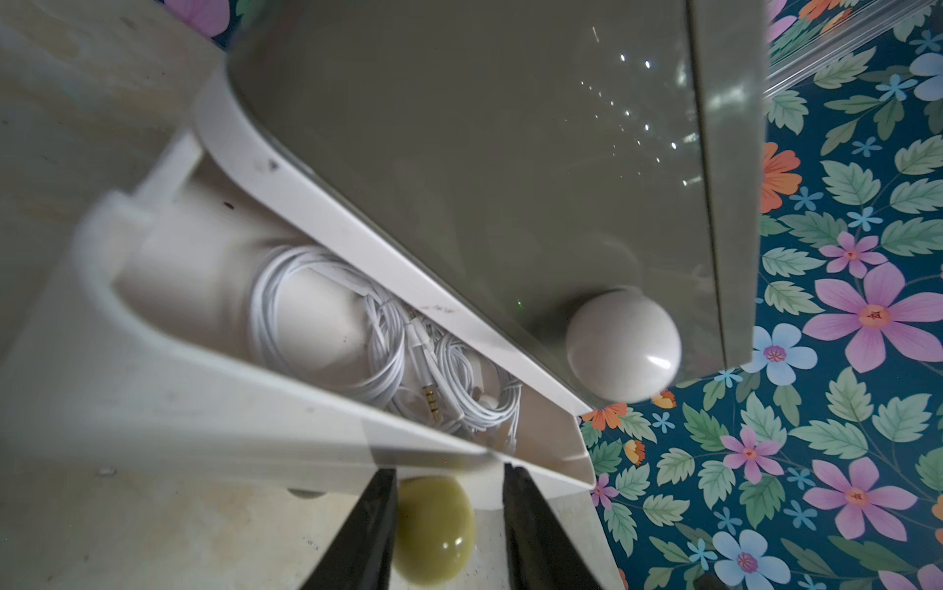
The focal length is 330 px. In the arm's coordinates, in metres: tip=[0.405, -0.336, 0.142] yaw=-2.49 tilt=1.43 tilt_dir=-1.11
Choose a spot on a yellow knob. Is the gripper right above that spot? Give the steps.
Yellow knob: pixel (433, 532)
Going straight down, the gripper lands at: (229, 559)
Offset right in the image ≈ -0.010 m (as if seen from straight overhead; perspective puts the point's pixel right of the landing spot)
Offset up in the image ≈ -0.014 m (as if seen from straight overhead; perspective puts the point's pixel above the landing spot)
Image right, in the arm's axes = (cos(yaw), sin(yaw)) = (cos(-2.49), sin(-2.49)) = (-0.795, -0.606)
Image up, in the arm's axes = (-sin(yaw), cos(yaw)) = (0.606, -0.795)
Move = offset right × image right + offset up × image up = -0.010 × (-0.795, -0.606) + (-0.014) × (0.606, -0.795) = (-0.001, 0.017) m
Target = tip + move = (0.405, -0.336) + (-0.001, 0.017) = (0.404, -0.319) m
Length of the move = √((-0.001)² + 0.017²) = 0.017 m
Lined up (within 0.02 m)? 0.017 < 0.02, so yes
